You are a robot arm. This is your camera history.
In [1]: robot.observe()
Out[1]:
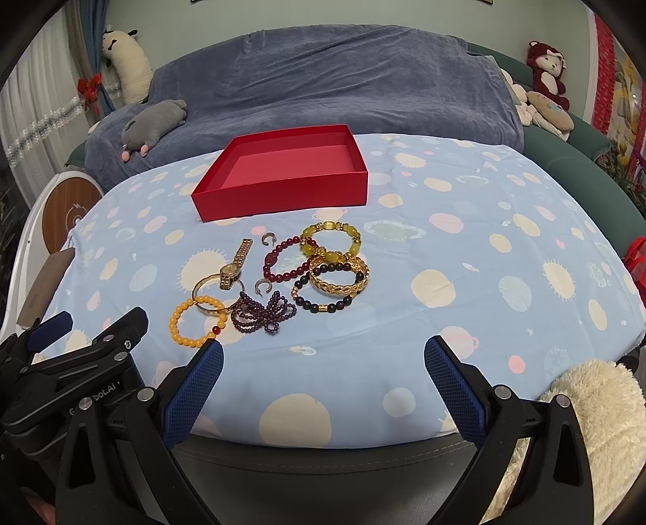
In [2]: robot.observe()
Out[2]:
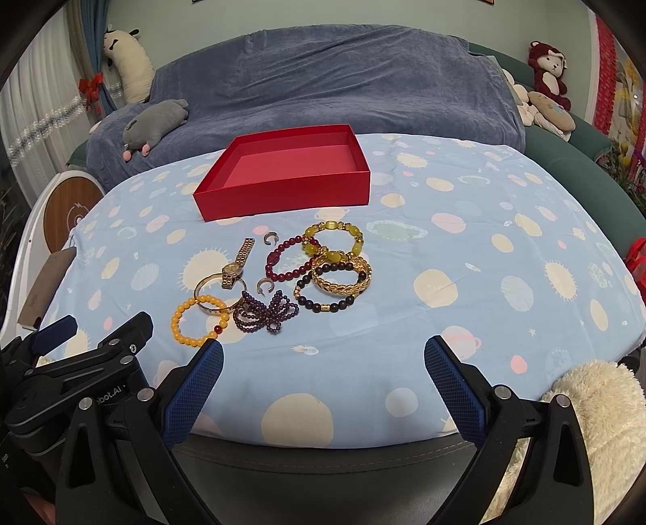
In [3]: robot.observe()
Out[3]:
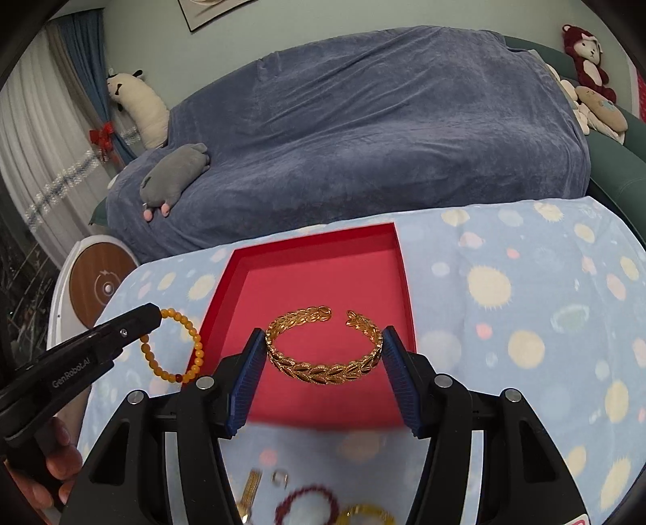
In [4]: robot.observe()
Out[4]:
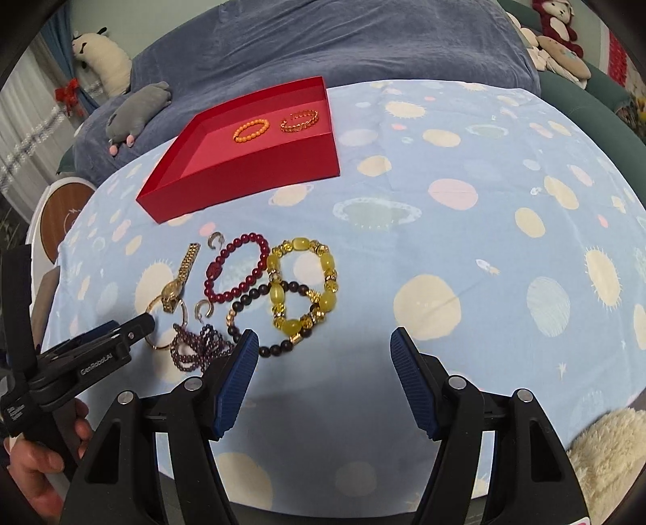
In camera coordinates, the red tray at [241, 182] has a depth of 233 mm.
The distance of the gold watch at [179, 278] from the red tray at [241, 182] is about 113 mm.
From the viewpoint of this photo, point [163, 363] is 168 mm away.
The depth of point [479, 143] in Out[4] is 232 mm.
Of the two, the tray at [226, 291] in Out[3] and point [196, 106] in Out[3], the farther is point [196, 106] in Out[3].
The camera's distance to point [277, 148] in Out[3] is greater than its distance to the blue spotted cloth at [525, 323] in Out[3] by 821 mm.
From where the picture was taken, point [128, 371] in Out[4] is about 169 mm away.
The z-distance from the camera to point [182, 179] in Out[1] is 460 mm.
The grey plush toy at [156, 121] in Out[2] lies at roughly 874 mm from the camera.
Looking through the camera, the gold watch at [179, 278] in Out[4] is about 209 mm away.
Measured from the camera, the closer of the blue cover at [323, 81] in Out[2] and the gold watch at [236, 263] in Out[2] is the gold watch.
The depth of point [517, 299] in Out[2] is 208 mm.
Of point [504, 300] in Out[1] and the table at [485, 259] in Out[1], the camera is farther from the table at [485, 259] in Out[1].
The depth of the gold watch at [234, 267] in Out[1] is 259 mm.
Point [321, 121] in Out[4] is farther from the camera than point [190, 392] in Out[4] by 243 mm.
